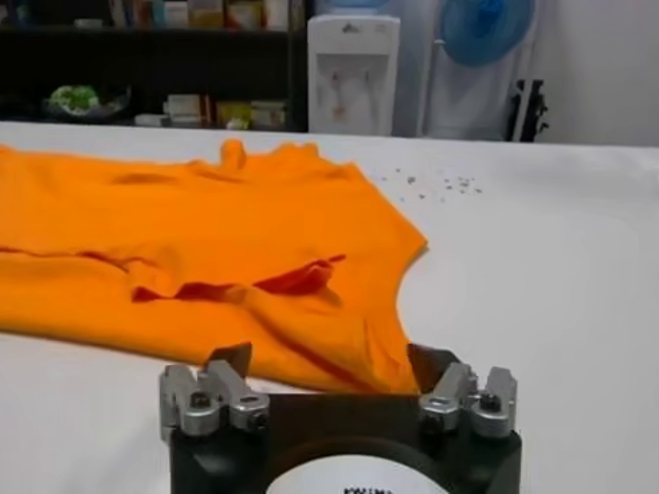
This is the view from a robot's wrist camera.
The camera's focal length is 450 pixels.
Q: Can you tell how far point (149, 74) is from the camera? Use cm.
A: Approximately 192.8 centimetres
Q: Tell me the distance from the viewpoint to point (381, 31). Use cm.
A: Approximately 139.0 centimetres
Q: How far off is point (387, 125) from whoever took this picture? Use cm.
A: Approximately 155.5 centimetres
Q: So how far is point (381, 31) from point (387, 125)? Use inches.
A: Approximately 11.8 inches
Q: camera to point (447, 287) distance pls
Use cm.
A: Approximately 31.4 centimetres
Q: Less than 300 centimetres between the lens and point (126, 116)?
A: Yes
